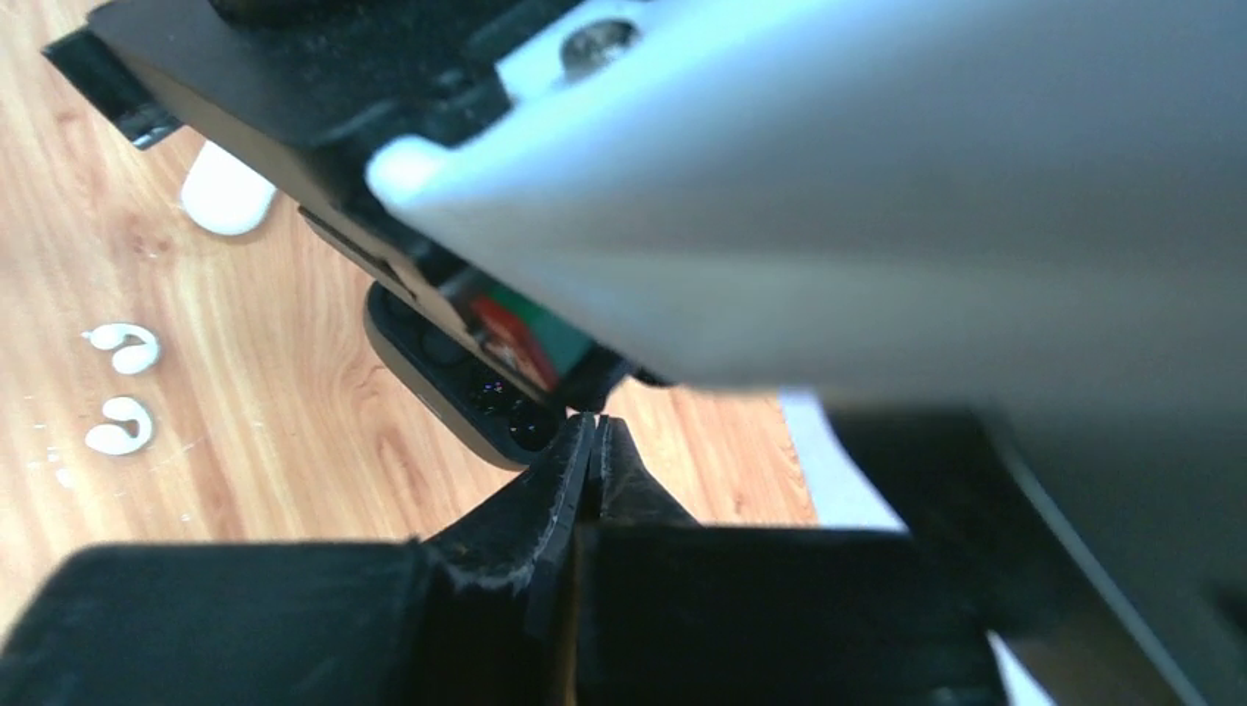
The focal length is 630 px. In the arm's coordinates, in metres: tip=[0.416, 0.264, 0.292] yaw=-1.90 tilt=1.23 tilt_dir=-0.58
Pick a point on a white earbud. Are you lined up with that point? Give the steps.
White earbud: at (111, 440)
Spot straight below the gripper: (337, 485)
Error right in the image ~ -0.109 m
Error up in the image ~ 0.018 m
Image right, in the arm's axes = (cos(yaw), sin(yaw)) = (cos(-1.90), sin(-1.90)) = (-0.323, -0.946)
Image up, in the arm's axes = (-sin(yaw), cos(yaw)) = (0.946, -0.323)
Move = error right * image right + error up * image up = -0.109 * (-0.323, -0.946) + 0.018 * (0.946, -0.323) = (0.052, 0.097) m
Goal = tip + move = (0.416, 0.264) + (0.052, 0.097) = (0.468, 0.361) m
Distance to move = sqrt(0.052**2 + 0.097**2) = 0.110 m
Lined up (within 0.02 m)? 0.110 >= 0.02, so no
